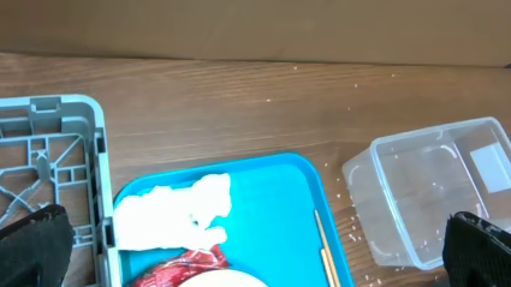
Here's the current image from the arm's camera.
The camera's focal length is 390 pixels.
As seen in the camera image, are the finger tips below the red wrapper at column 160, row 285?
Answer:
No
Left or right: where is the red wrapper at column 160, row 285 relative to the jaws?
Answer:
Left
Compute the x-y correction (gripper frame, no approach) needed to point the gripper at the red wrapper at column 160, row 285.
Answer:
Left by 0.114 m, down by 0.327 m
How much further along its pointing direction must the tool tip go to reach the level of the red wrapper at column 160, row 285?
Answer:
0.229 m
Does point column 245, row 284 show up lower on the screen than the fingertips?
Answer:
Yes
